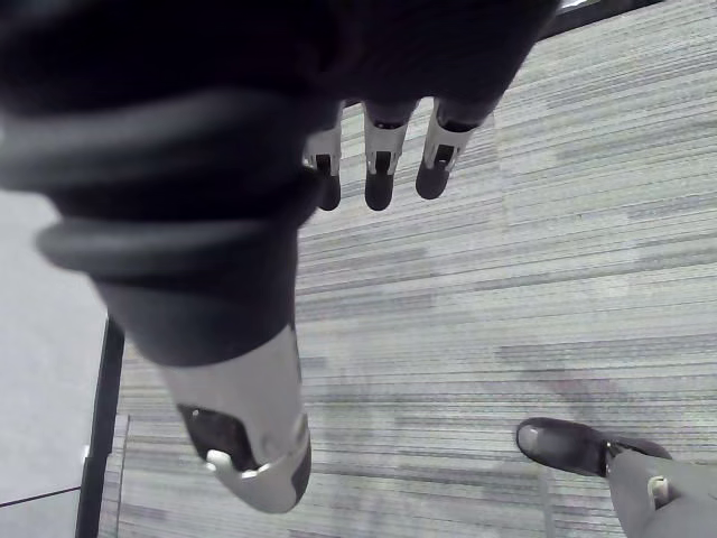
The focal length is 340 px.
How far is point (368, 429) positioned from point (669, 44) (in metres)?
0.910

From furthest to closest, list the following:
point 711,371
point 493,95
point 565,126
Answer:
1. point 565,126
2. point 711,371
3. point 493,95

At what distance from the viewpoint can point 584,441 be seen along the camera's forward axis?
0.518 meters

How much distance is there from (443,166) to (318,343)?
2.070ft

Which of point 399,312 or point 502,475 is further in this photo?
point 399,312

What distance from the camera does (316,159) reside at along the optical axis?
132 mm

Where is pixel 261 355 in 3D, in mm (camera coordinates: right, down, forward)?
(-16, 14, 63)

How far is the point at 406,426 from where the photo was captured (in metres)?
0.617

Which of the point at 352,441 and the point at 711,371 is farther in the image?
the point at 352,441

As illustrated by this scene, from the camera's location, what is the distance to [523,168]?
2.148 ft

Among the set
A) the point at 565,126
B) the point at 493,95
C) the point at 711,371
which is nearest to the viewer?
the point at 493,95

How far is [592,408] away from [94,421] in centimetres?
110.3

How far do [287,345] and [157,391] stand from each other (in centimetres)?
104.9

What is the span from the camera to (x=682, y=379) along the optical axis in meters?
0.483

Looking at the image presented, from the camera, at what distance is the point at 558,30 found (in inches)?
28.02

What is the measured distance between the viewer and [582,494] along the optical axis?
50.6cm

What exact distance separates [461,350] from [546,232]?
0.857ft

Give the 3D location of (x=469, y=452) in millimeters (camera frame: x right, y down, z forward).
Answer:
(203, 287, 564)

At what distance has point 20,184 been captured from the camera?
0.147 ft

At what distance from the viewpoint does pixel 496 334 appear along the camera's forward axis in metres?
0.594

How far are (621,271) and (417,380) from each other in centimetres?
38.3

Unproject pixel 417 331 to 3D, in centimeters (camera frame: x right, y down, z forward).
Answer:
(13.3, 9.8, 65.4)
